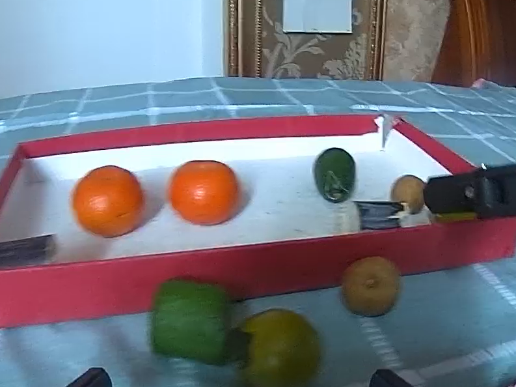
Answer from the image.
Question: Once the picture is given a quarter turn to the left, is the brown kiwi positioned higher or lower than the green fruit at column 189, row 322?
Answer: Higher.

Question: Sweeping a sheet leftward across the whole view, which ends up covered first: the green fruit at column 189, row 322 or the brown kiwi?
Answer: The brown kiwi.

